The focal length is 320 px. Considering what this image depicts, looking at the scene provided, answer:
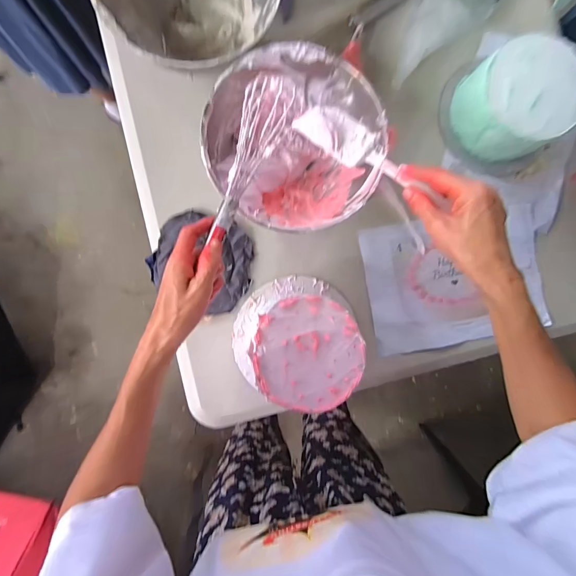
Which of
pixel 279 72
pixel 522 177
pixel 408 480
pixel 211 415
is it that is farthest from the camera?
pixel 408 480

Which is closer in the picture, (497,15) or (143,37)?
(143,37)

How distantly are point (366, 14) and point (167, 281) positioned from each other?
493mm

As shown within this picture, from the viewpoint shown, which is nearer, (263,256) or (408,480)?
(263,256)

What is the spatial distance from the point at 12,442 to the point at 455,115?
162.6cm

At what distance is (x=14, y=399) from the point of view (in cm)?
128.3

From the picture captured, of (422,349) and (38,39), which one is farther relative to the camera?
(38,39)

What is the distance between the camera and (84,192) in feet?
3.569

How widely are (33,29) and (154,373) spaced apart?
81.4cm

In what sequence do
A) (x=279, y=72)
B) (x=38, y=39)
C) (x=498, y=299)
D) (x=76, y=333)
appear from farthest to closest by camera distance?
(x=76, y=333)
(x=38, y=39)
(x=279, y=72)
(x=498, y=299)

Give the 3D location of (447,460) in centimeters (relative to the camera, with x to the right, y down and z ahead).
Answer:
(57.3, 62.0, 119.3)

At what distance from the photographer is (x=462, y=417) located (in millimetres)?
1277

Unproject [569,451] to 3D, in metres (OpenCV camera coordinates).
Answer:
(0.216, 0.125, 0.258)

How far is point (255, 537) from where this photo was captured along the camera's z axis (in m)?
0.296

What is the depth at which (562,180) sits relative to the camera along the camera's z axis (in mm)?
538

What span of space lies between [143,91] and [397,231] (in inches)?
17.30

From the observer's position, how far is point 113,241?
1137mm

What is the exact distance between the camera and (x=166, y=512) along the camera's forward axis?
1.129 metres

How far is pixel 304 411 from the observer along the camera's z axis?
41.9 centimetres

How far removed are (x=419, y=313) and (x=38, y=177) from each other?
4.238 ft

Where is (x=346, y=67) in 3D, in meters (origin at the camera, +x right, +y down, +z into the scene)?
(0.077, -0.292, 0.408)

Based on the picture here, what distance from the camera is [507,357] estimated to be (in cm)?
31.6

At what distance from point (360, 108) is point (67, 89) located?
0.825 m
